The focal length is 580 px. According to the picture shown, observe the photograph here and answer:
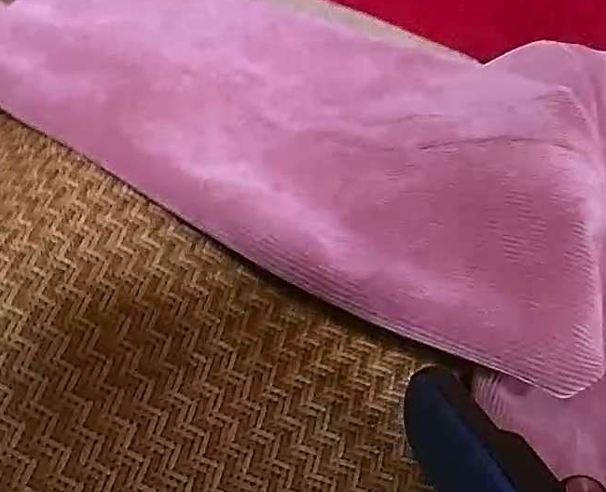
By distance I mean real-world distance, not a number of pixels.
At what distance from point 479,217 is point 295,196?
0.199ft

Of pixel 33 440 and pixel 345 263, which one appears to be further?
pixel 345 263

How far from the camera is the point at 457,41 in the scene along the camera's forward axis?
35.2 cm

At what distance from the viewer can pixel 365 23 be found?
344mm

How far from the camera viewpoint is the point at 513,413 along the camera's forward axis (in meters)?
0.170

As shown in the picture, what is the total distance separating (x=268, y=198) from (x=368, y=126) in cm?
5.3

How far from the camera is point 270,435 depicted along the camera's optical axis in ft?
0.491

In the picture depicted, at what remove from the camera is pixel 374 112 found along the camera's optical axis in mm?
220

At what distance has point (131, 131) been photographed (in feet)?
0.644

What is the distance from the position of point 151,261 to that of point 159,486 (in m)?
0.070

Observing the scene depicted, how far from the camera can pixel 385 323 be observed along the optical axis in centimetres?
17.5

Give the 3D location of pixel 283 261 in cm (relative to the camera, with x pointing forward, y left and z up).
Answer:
(17.9, 0.6, -0.5)

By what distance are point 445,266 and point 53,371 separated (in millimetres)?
119

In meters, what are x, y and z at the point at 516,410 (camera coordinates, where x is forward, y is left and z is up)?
(0.171, -0.069, -0.052)

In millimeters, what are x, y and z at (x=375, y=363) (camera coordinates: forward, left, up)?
(173, -23, -35)

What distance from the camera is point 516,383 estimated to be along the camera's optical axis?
0.177 metres

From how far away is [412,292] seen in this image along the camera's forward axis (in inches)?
6.90

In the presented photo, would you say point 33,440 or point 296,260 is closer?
point 33,440

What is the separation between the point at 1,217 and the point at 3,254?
0.015 metres

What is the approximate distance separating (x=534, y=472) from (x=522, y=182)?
11.2 cm
